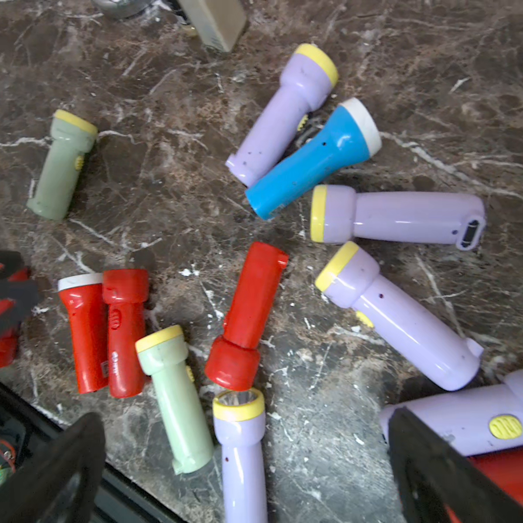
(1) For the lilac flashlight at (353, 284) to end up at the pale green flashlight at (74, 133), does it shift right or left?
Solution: left
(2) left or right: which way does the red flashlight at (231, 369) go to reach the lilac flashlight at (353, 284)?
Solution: right
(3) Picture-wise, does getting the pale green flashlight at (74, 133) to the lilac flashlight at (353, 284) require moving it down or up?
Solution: down
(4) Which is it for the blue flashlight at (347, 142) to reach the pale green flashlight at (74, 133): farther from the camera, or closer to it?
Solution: farther
